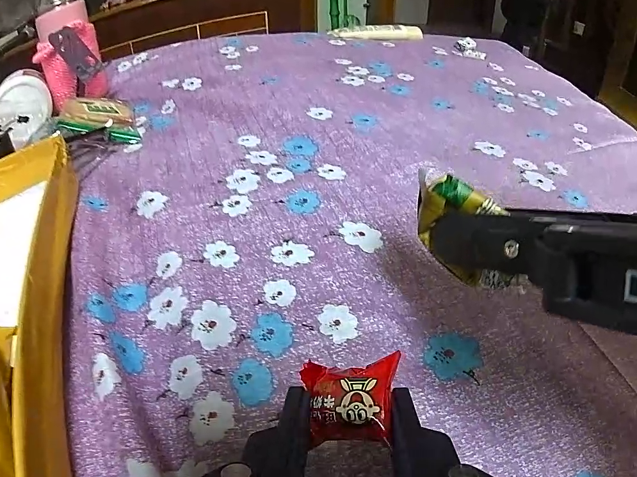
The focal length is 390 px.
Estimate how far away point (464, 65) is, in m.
0.439
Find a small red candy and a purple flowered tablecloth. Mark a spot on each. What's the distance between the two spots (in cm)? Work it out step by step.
Small red candy: pixel (349, 398), depth ≈ 11.0 cm
Purple flowered tablecloth: pixel (287, 162), depth ≈ 26.8 cm
Difference across the image ≈ 13.2 cm
Depth difference = 26.8 − 11.0 = 15.8 cm
Total distance = √(difference across the image² + depth difference²) = √(13.2² + 15.8²) = 20.6 cm
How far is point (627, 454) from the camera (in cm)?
13.2
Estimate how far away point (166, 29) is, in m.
0.849
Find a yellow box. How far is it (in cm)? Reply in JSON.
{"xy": [44, 264], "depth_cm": 15.4}
